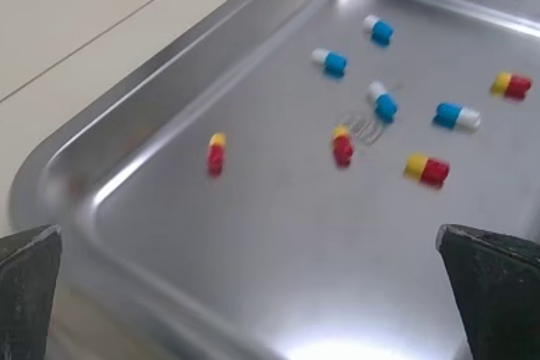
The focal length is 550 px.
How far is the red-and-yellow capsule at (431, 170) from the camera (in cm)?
22.8
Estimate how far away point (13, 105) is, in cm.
28.9
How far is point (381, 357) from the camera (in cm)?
19.2
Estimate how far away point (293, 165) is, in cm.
25.4
